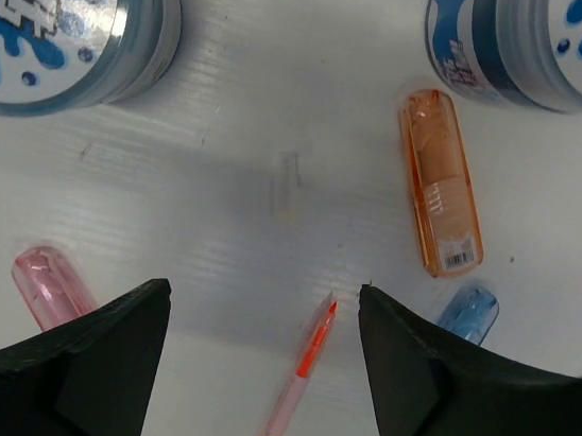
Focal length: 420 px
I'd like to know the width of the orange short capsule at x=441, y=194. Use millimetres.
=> 25 millimetres
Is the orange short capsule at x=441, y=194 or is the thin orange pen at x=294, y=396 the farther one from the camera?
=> the thin orange pen
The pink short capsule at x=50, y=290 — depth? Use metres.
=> 0.187 metres
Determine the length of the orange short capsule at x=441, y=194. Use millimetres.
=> 83 millimetres
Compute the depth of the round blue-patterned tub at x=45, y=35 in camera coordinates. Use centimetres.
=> 9.6 centimetres
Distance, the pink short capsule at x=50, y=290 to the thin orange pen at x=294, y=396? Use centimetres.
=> 13.5 centimetres
